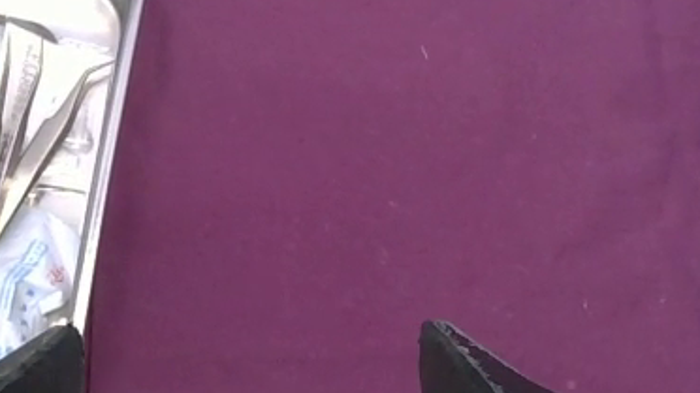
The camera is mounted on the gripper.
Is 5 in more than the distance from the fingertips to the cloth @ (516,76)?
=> No
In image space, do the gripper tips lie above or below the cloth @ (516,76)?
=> Below
